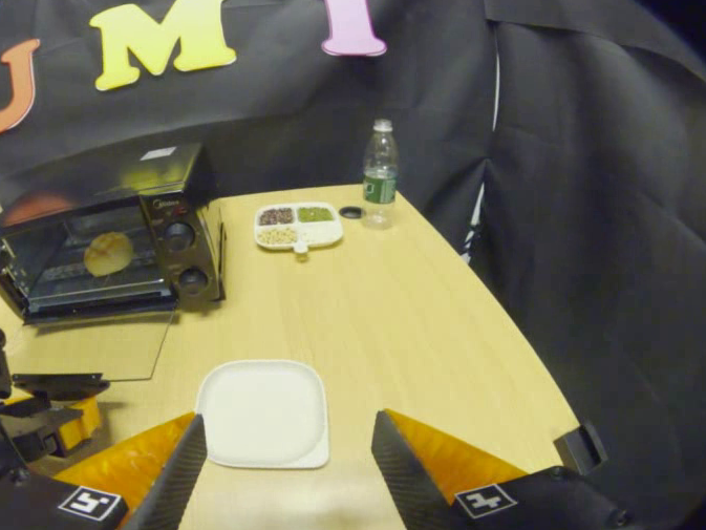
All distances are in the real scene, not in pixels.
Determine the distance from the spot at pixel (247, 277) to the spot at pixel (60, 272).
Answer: around 31.9 cm
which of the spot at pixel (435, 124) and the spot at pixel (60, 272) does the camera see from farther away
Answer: the spot at pixel (435, 124)
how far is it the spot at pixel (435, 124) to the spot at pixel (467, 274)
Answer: around 58.5 cm
